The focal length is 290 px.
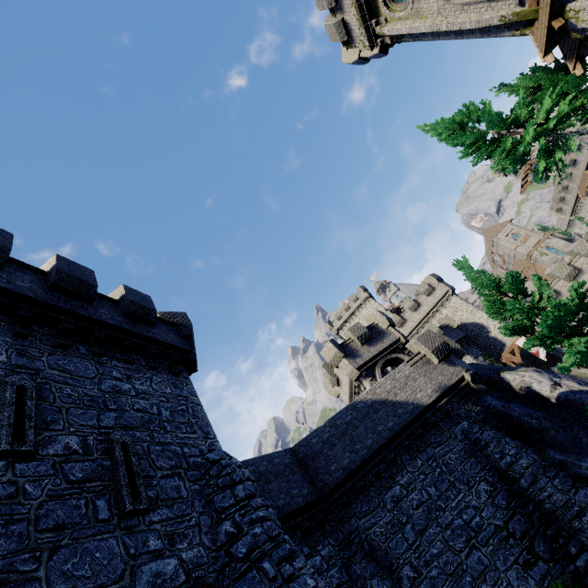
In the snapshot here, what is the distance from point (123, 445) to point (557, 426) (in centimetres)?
1745

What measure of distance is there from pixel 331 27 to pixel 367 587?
32202 millimetres

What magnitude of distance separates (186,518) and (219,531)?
2.95ft

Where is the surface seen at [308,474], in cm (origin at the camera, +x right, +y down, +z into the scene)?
(67, 851, 1385)

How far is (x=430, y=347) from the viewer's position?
17.5 metres

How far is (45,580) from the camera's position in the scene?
4465 mm

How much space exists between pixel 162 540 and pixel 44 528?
2221 mm

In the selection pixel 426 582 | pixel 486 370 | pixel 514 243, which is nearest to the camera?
pixel 426 582

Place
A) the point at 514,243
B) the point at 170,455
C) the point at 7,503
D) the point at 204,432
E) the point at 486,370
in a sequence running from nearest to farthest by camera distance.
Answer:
the point at 7,503 → the point at 170,455 → the point at 204,432 → the point at 486,370 → the point at 514,243

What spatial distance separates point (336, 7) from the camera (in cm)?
2053

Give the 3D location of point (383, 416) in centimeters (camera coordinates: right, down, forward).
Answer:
(470, 644, 1544)

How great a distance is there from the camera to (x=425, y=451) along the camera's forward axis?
14461 millimetres

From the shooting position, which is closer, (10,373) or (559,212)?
(10,373)

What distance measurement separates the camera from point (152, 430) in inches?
330

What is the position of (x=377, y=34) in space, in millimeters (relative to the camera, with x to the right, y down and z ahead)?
(5767, -18001, 20391)

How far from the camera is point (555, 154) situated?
16828 millimetres

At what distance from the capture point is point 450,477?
13570mm

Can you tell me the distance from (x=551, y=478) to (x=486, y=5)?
878 inches

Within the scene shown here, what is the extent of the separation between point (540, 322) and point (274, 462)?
13.0 metres

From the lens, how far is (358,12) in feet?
64.0

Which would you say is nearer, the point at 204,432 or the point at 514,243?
the point at 204,432

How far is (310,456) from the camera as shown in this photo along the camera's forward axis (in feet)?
47.4

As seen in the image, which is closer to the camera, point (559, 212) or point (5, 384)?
point (5, 384)
